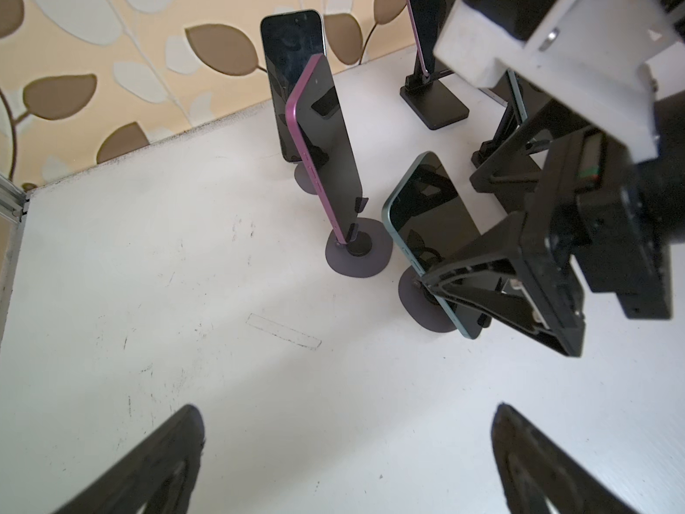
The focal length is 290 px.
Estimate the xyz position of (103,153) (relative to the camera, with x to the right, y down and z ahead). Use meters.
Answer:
(-0.434, -0.176, 0.536)

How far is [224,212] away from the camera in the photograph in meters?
0.422

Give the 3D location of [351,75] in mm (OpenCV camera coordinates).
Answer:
(18, -330, 562)

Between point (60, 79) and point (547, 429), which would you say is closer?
point (547, 429)

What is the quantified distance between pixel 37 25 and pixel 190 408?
0.578m

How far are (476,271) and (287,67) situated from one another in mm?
323

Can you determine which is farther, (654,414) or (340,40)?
(340,40)

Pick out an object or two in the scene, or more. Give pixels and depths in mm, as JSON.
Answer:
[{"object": "teal-edged phone", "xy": [428, 211], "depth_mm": 216}, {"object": "purple-edged phone", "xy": [324, 144], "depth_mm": 230}]

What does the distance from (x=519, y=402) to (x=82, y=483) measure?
407 mm

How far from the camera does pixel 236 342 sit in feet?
1.061

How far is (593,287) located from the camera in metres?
0.117

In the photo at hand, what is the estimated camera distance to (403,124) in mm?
471

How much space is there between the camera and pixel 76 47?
425 mm

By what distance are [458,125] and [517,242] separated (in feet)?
1.352

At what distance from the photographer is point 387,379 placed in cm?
28.6

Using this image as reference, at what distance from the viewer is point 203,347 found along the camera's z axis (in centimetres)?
32.5

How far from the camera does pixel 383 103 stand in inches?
19.89

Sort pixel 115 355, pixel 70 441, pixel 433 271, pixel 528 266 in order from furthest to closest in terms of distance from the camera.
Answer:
pixel 115 355 > pixel 70 441 > pixel 433 271 > pixel 528 266
